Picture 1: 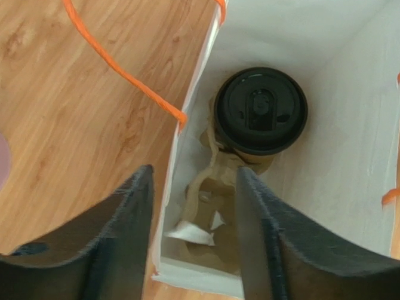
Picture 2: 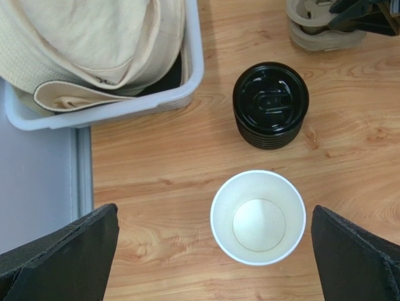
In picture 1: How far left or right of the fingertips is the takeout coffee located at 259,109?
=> Taken left-right from the claw, the takeout coffee located at 259,109 is located 5.9 cm right.
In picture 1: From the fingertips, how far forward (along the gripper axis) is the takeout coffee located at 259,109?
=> The axial distance from the jaws to the takeout coffee located at 259,109 is 16.6 cm.
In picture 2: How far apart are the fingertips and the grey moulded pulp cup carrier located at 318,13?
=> The distance separating the grey moulded pulp cup carrier located at 318,13 from the fingertips is 42.8 cm.
